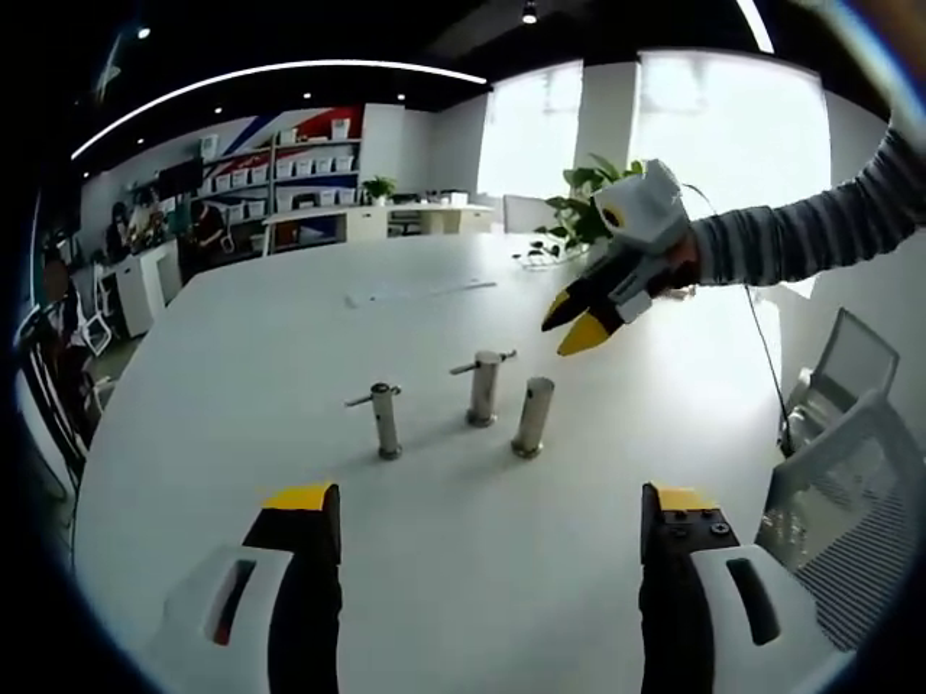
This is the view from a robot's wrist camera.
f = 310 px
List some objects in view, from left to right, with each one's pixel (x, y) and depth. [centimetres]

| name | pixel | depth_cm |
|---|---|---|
| white storage bin | [255, 208] | 335.6 |
| white storage bin | [284, 168] | 335.5 |
| white storage bin | [303, 166] | 352.4 |
| white storage bin | [323, 165] | 372.0 |
| white storage bin | [329, 197] | 405.9 |
| white storage bin | [340, 127] | 362.1 |
| white storage bin | [343, 164] | 394.7 |
| white storage bin | [345, 197] | 421.2 |
| green potted plant | [379, 190] | 283.3 |
| metal cylinder | [381, 393] | 18.6 |
| metal cylinder | [481, 412] | 25.5 |
| metal cylinder | [527, 443] | 22.9 |
| green potted plant | [579, 226] | 76.9 |

